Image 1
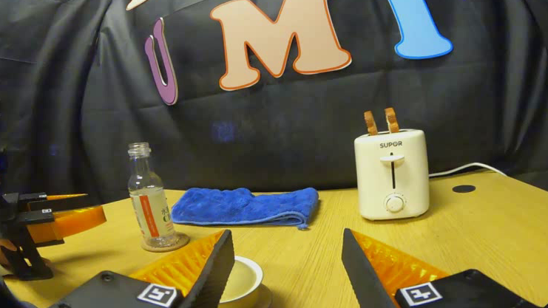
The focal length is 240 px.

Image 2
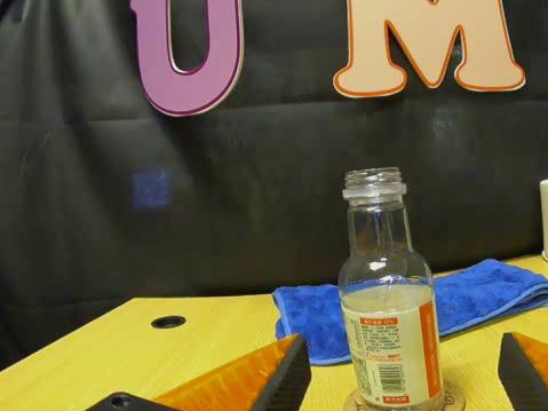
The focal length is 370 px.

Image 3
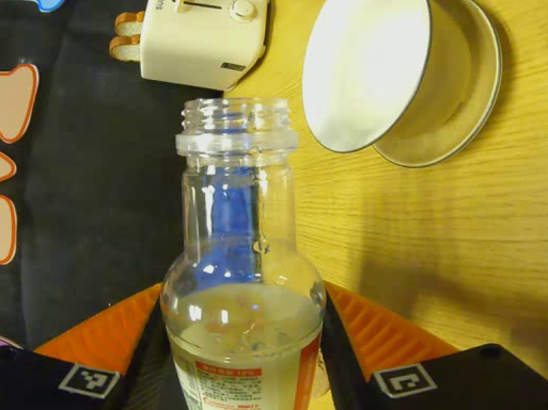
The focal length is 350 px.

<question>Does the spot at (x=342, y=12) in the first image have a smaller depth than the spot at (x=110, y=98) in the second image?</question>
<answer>yes</answer>
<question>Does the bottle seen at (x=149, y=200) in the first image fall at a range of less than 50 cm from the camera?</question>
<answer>yes</answer>
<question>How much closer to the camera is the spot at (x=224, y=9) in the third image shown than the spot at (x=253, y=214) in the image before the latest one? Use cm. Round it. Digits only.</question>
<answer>26</answer>
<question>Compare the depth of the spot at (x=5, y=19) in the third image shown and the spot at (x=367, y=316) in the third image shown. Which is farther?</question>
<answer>spot at (x=5, y=19) in the third image shown</answer>
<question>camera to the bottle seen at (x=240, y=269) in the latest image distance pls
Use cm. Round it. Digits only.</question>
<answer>11</answer>
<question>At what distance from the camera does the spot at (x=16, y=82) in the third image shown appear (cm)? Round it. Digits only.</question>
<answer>36</answer>
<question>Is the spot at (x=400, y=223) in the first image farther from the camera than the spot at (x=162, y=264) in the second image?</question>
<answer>no</answer>
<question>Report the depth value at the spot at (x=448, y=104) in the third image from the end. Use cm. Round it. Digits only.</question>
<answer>47</answer>
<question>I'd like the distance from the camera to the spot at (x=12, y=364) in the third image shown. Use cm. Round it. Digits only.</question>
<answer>7</answer>
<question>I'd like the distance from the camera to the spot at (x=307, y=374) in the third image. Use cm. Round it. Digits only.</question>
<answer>12</answer>
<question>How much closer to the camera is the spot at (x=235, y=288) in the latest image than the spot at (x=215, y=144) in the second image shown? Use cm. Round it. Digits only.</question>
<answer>49</answer>
